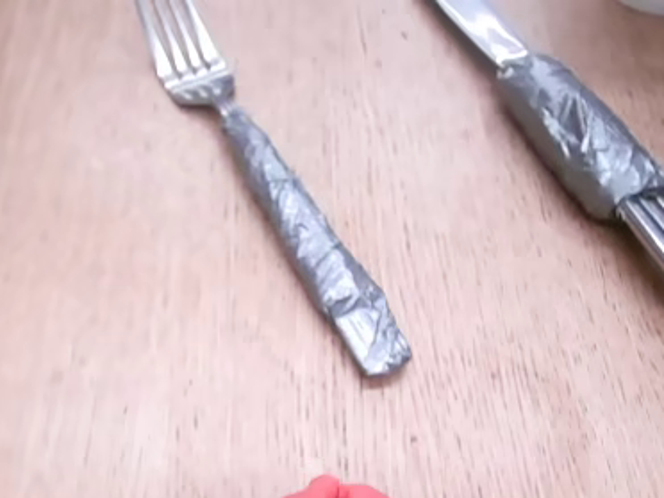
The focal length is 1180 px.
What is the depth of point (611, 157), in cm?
24.1
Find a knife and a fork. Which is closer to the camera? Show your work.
Knife: pixel (577, 134), depth ≈ 24.8 cm
Fork: pixel (191, 70), depth ≈ 27.5 cm
Depths: 24.8 < 27.5
Closer: knife
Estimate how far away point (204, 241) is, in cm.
24.0
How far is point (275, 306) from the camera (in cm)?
22.9
